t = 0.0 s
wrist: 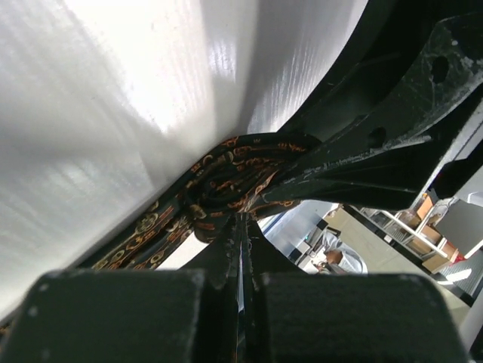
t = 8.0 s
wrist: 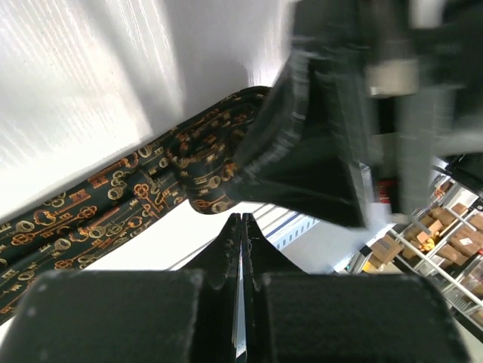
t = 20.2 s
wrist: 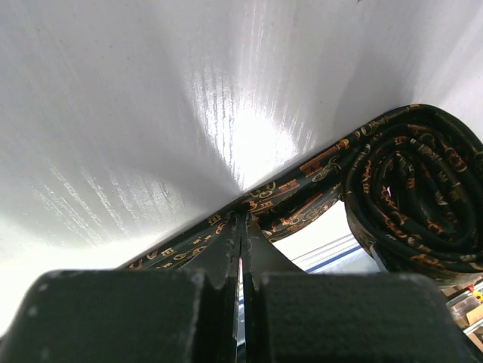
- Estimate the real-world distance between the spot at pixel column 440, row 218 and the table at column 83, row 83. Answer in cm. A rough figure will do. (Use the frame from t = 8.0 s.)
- approximately 425 centimetres
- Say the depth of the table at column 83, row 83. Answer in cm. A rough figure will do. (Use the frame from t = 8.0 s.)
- approximately 14 centimetres
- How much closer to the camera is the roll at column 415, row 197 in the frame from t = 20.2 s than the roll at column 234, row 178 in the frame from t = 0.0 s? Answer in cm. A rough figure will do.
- 3 centimetres
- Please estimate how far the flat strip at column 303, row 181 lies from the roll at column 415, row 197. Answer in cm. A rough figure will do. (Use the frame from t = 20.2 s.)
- approximately 5 centimetres
